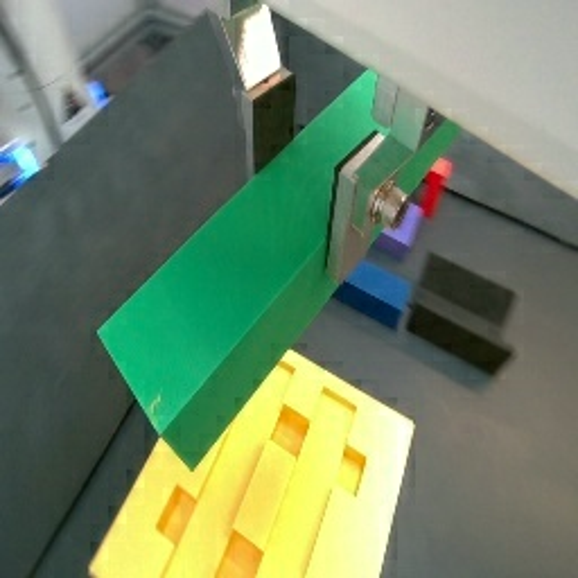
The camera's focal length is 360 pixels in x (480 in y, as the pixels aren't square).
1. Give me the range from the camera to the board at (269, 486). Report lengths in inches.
13.3 inches
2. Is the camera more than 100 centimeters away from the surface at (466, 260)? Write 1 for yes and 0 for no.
0
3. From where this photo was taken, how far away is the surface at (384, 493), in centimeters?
33.7 centimeters
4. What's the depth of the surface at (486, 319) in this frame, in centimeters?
47.8 centimeters
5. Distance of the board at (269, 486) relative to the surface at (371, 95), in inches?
10.8 inches
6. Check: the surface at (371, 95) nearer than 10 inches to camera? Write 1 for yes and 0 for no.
1
